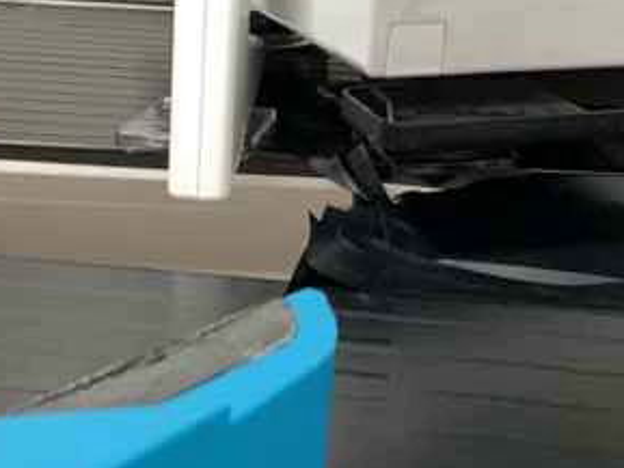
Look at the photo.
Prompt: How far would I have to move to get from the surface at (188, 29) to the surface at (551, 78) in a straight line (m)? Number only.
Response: 0.127

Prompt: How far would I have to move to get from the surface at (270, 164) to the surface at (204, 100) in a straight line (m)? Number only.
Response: 0.064

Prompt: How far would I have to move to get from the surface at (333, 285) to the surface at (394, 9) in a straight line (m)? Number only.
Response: 0.085

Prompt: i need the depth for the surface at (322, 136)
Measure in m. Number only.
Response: 0.369

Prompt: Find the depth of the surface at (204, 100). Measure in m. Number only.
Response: 0.309

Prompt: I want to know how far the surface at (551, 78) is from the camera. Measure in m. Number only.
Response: 0.338

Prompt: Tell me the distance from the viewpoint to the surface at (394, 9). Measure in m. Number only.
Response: 0.288

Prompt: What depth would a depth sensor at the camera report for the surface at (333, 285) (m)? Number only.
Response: 0.274

